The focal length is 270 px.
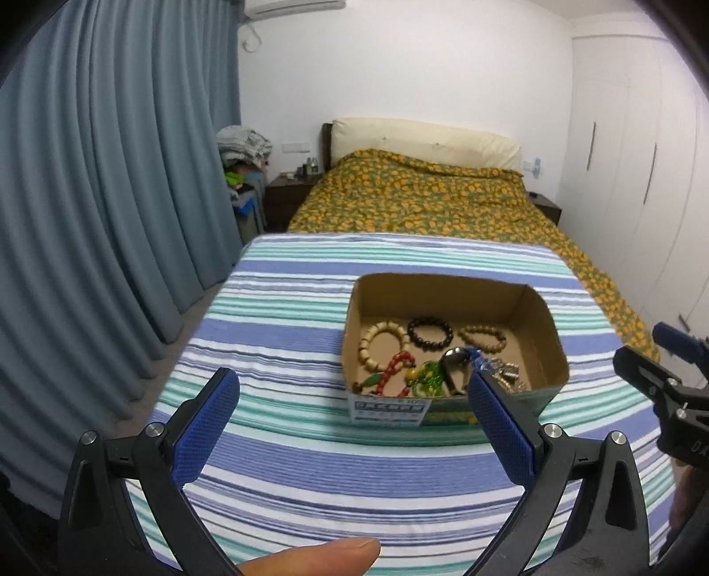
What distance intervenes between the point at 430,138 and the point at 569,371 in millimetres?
2135

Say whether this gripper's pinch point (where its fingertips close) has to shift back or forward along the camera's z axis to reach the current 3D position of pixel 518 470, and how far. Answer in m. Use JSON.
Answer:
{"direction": "back", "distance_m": 0.072}

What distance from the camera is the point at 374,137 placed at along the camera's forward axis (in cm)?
192.3

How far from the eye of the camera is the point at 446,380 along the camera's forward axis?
1.134 feet

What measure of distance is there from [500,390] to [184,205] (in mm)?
1750

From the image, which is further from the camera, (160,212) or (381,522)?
(160,212)

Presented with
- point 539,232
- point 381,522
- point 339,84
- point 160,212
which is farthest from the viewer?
point 339,84

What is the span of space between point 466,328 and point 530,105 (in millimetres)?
2611

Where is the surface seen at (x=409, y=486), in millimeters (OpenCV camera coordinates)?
(65, 218, 249)

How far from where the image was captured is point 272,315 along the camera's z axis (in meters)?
0.469

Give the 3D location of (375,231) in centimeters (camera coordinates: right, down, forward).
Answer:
(12.1, -32.2, 137.6)

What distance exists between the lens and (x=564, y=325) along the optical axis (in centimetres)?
42.8

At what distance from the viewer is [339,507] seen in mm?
231

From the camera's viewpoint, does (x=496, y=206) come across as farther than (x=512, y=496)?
Yes

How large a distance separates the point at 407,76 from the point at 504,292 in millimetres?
2204

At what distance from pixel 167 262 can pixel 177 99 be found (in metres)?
0.993

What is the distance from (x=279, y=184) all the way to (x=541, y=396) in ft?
7.655

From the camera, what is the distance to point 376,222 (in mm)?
1464

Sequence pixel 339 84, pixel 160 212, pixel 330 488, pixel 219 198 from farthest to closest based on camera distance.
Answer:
pixel 339 84
pixel 219 198
pixel 160 212
pixel 330 488

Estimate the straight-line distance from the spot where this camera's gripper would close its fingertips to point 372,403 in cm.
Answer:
16.7

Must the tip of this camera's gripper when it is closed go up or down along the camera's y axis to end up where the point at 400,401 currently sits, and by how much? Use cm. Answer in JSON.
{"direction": "down", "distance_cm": 7.7}

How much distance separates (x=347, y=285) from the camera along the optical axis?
21.09 inches

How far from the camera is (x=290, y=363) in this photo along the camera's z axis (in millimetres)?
389

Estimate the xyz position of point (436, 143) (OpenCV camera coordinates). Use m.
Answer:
(0.678, -1.208, 1.892)

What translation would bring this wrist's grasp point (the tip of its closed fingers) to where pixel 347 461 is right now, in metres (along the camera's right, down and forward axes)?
(-0.005, 0.160, 0.147)

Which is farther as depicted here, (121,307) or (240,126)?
(240,126)

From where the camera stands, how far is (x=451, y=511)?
218mm
